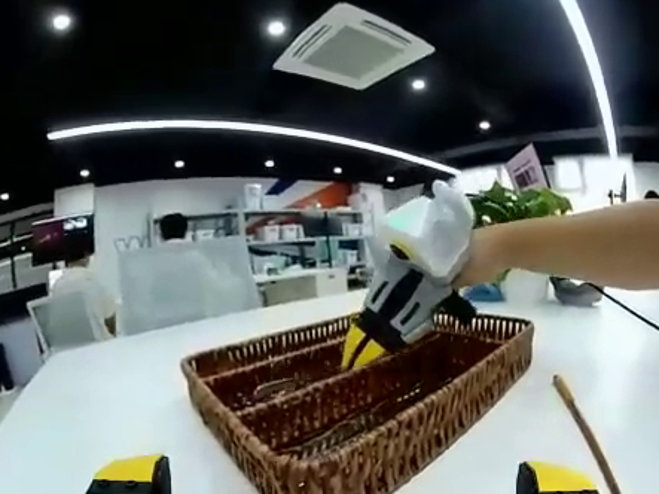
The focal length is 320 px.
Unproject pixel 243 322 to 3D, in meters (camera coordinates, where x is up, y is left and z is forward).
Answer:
(-0.180, 0.216, 0.746)

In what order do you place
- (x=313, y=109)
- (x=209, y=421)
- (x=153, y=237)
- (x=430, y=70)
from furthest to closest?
(x=153, y=237)
(x=313, y=109)
(x=430, y=70)
(x=209, y=421)

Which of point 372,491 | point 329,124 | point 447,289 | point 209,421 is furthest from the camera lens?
point 329,124

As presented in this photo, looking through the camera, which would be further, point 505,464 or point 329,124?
point 329,124

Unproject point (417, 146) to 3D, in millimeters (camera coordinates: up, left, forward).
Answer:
(1736, -1423, 4984)

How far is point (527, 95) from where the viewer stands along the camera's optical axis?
9.788 ft

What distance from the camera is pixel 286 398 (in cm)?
20.3

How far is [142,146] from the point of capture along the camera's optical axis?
3849mm

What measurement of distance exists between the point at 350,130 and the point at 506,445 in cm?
457.9

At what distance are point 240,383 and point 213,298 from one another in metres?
0.73

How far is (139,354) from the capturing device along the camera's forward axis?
509mm

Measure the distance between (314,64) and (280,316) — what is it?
2.26m

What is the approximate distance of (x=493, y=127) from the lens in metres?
4.02

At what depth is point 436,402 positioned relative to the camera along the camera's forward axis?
0.563ft

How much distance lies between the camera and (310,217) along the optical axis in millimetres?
4069

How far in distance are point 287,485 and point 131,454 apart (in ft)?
0.58

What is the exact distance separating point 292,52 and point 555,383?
2538mm

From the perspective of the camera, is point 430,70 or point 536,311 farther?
point 430,70

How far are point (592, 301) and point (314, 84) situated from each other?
3.29 metres

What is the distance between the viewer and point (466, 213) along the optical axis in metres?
0.24

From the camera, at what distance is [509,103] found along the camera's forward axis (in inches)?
129.10

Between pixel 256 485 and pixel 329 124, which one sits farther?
pixel 329 124

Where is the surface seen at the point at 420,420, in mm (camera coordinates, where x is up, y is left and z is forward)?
(-103, -55, 163)
